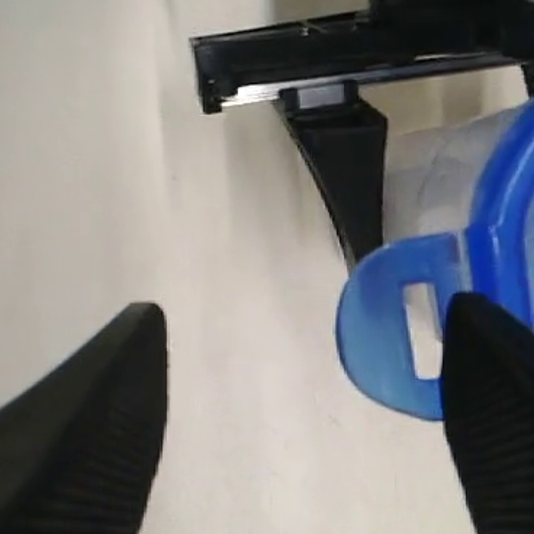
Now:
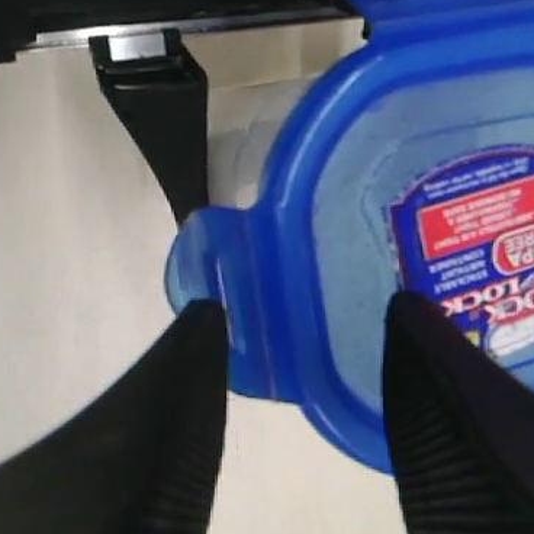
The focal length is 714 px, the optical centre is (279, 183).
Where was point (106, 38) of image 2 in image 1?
[295, 89]
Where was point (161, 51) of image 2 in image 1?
[340, 100]
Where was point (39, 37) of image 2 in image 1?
[240, 90]
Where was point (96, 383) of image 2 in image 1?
[258, 420]
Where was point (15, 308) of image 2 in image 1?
[187, 345]
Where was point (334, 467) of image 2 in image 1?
hidden
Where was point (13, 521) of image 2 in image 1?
on the gripper
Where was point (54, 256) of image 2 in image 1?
[221, 296]
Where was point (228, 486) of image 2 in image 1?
[382, 531]
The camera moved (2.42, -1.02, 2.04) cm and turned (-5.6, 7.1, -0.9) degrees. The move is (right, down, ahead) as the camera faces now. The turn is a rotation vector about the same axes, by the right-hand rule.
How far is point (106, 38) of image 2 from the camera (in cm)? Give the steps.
Match in image 1: (295, 89)
Lens distortion: small
Without the rotation = (295, 89) rotated by (5.6, -7.1, 0.9) degrees = (208, 16)
Parallax in x = 208 - 106 = 102 px
Pixels from centre = 208 - 279 = -71 px
Depth = (focal length * move right - pixels from centre * move ahead) / parallax = (714 * 2.42 - (-71) * 2.04) / 102 = (1727.88 - (-144.84)) / 102 = 1872.72 / 102 = 18.4 cm
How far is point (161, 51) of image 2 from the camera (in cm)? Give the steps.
Match in image 1: (340, 100)
Lens distortion: small
Without the rotation = (340, 100) rotated by (5.6, -7.1, 0.9) degrees = (253, 29)
Parallax in x = 253 - 161 = 92 px
Pixels from centre = 253 - 279 = -26 px
Depth = (focal length * move right - pixels from centre * move ahead) / parallax = (714 * 2.42 - (-26) * 2.04) / 92 = (1727.88 - (-53.04)) / 92 = 1780.92 / 92 = 19.4 cm
